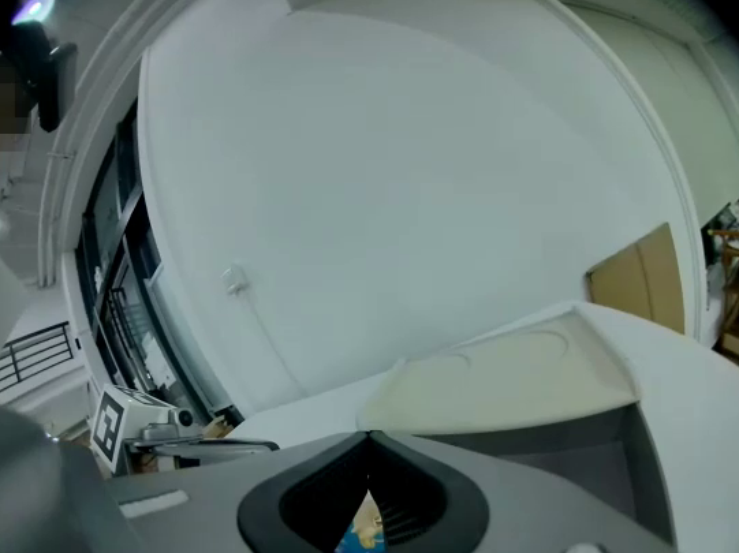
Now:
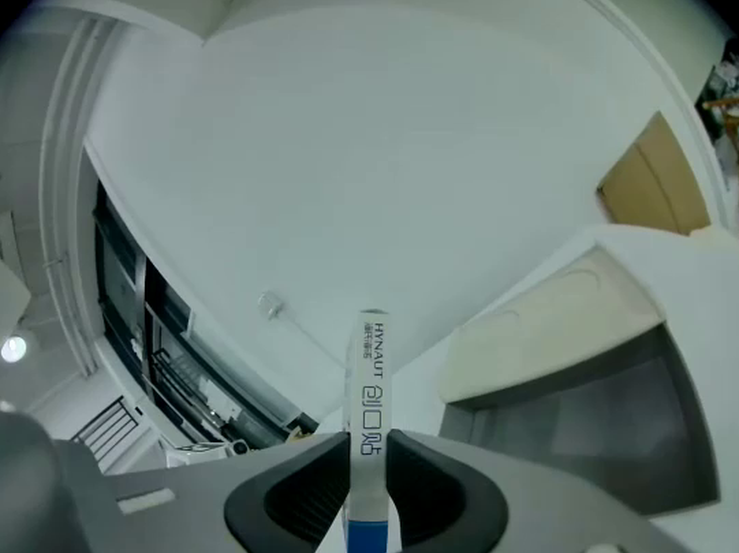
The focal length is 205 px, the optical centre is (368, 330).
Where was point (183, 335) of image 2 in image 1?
[146, 282]
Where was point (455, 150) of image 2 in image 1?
[462, 192]
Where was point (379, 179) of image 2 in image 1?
[381, 194]
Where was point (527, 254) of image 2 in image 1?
[500, 311]
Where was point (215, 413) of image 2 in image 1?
[149, 374]
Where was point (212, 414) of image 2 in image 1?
[146, 374]
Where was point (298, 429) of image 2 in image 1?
[222, 418]
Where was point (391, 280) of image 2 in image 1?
[359, 295]
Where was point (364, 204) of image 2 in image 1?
[358, 212]
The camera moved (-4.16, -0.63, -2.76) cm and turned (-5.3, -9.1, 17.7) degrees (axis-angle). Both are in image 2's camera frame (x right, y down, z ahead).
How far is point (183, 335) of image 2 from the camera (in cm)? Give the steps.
Match in image 1: (146, 282)
Lens distortion: too large to triangulate
Estimated depth: about 150.7 cm
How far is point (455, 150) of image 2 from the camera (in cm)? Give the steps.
Match in image 1: (462, 192)
Lens distortion: too large to triangulate
Estimated depth: about 42.6 cm
